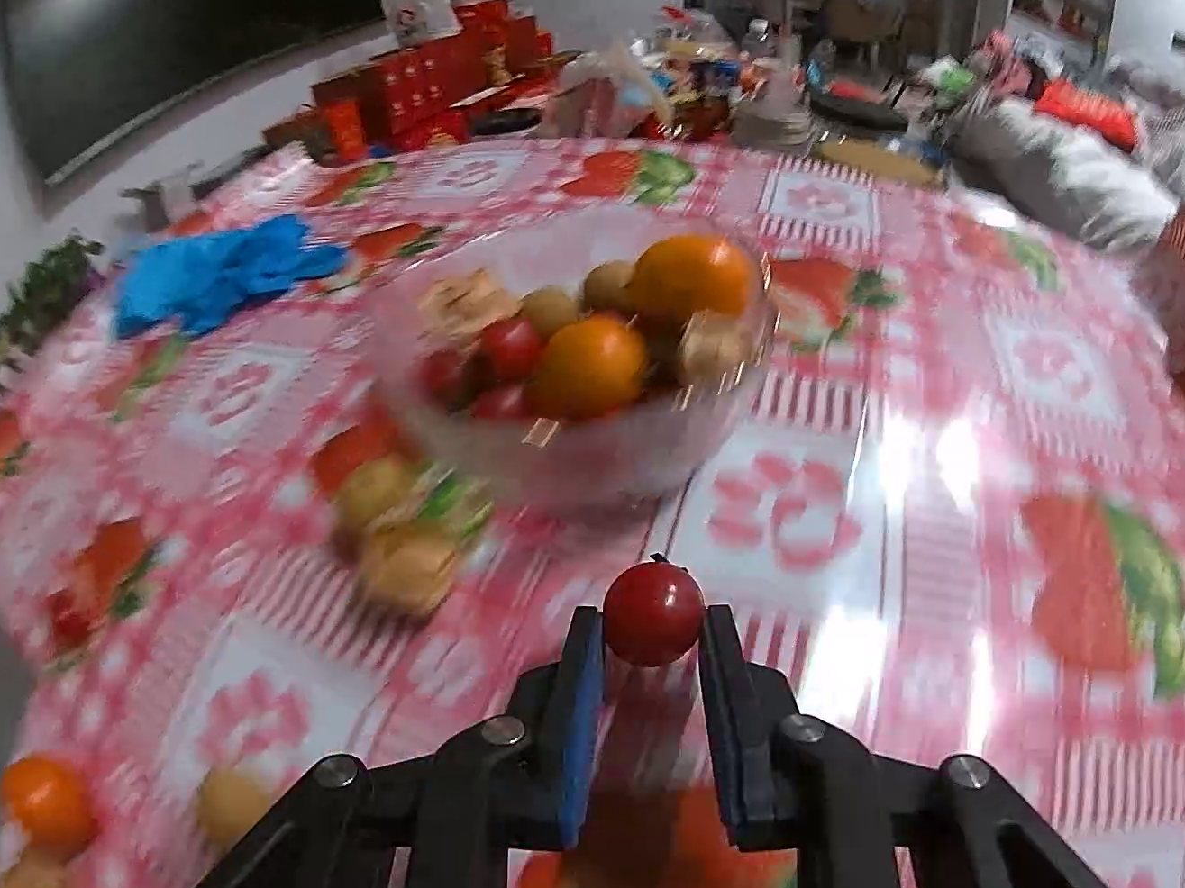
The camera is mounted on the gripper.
The small red tomato at (654, 600): how wide? Measure in centimeters.

about 2.3 centimeters

Let me check the distance from the cherry tomato at (505, 401) to the small red tomato at (654, 600). Measure in centimeters.

about 7.4 centimeters

